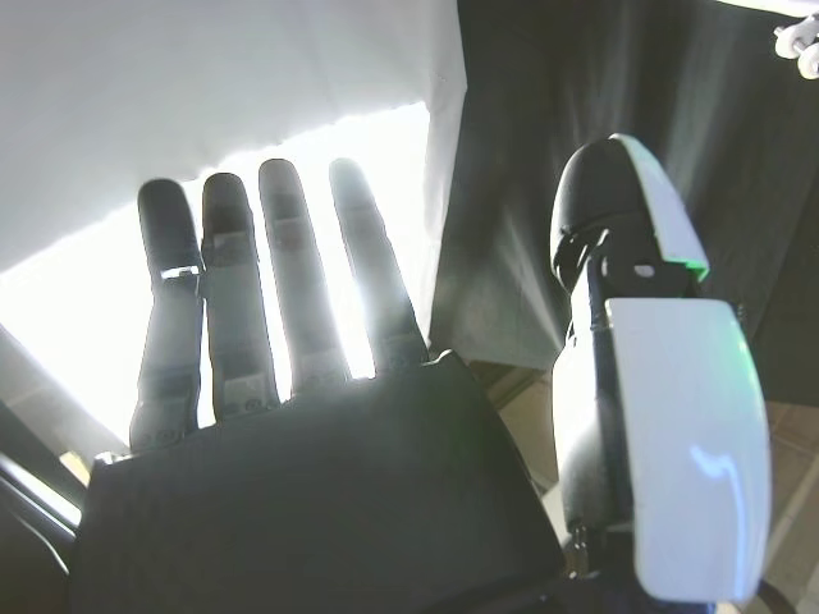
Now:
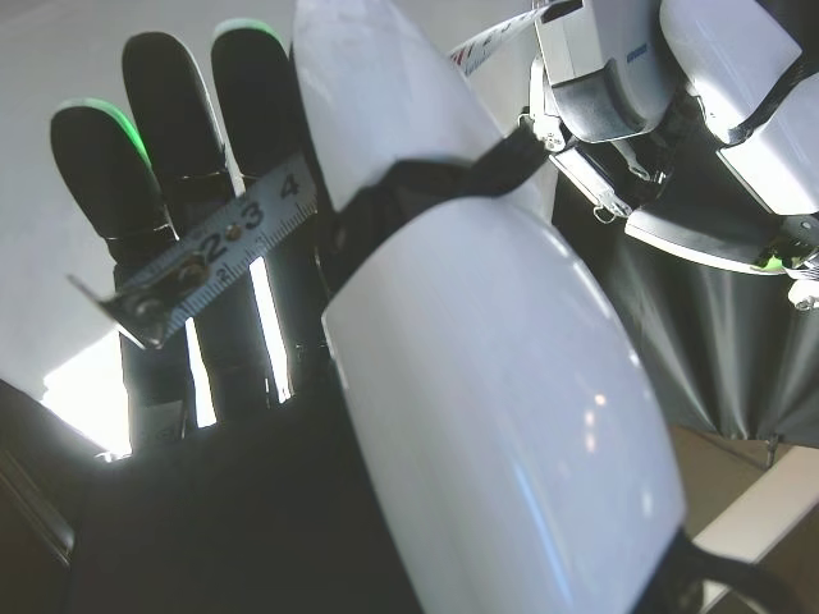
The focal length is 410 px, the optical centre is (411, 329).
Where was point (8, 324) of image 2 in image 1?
out of view
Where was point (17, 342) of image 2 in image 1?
out of view
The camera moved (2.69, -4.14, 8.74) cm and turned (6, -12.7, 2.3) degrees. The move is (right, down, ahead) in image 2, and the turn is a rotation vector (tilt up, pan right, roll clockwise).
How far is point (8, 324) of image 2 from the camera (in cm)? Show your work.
Match in image 1: out of view, so can't triangulate
Estimated depth ≈ 25.3 cm
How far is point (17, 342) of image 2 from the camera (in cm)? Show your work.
Match in image 1: out of view, so can't triangulate
Estimated depth ≈ 25.8 cm
